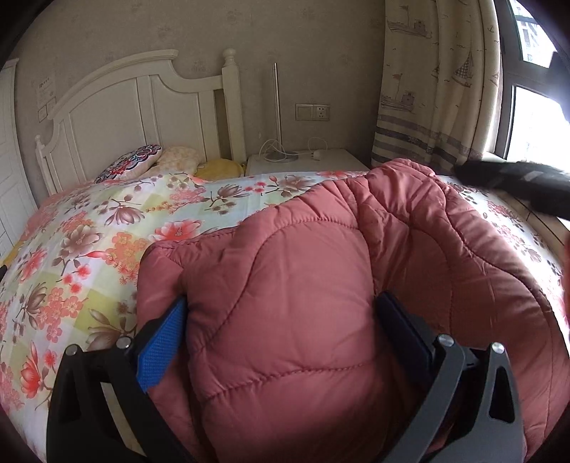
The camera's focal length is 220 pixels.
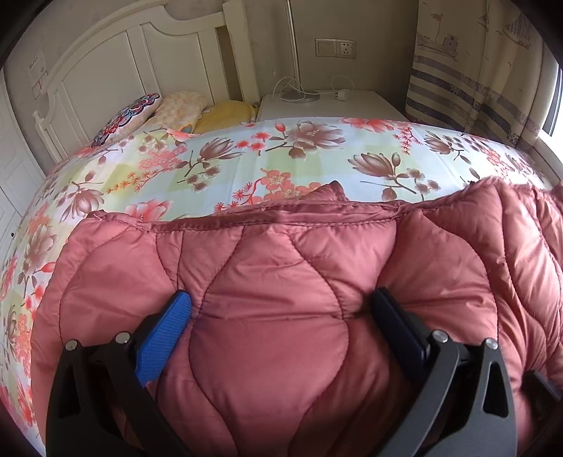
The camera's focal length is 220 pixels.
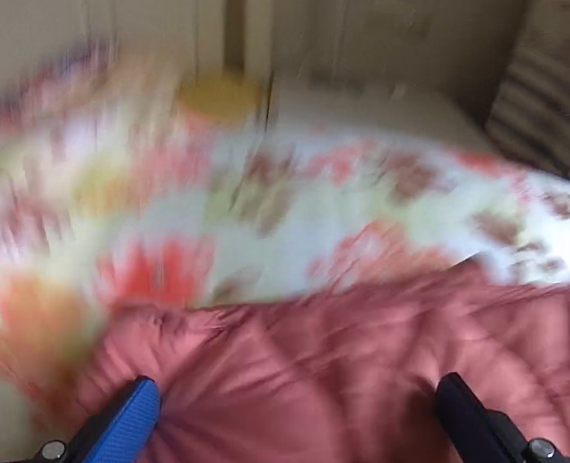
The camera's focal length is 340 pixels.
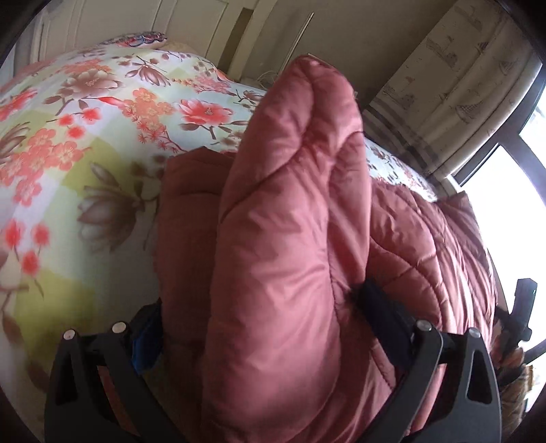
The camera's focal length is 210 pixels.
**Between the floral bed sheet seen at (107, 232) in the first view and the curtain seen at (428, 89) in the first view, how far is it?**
~103.6 centimetres

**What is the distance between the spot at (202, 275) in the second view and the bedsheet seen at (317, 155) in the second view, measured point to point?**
~17.6 centimetres

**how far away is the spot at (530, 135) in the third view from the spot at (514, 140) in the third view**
~4.9 centimetres

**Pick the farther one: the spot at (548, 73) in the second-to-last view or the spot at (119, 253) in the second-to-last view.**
the spot at (548, 73) in the second-to-last view

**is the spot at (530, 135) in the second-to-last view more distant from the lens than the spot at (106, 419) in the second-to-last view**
yes

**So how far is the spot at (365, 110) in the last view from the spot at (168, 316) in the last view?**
~109.7 centimetres

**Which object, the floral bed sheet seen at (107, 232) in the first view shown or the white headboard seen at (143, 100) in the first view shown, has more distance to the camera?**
the white headboard

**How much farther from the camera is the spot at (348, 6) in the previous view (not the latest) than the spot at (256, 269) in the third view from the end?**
65.2 centimetres

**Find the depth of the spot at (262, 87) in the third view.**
~80.0 centimetres

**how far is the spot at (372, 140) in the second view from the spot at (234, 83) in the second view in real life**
~79.7 centimetres

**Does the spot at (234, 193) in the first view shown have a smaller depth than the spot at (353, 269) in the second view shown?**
no

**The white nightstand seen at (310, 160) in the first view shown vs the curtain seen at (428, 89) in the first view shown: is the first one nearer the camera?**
no

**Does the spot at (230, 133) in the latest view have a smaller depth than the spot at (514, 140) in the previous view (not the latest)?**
yes

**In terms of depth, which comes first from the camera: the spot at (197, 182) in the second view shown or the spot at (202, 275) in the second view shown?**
the spot at (202, 275) in the second view shown

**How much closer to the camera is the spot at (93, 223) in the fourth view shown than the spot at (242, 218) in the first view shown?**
21.9 centimetres

